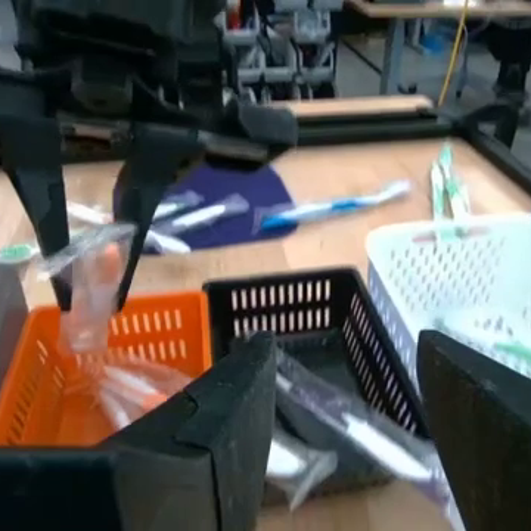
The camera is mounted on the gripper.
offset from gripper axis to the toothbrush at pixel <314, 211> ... Right by 0.2 inches; down by 2.6 inches.
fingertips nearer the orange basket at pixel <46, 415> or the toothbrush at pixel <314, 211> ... The orange basket.
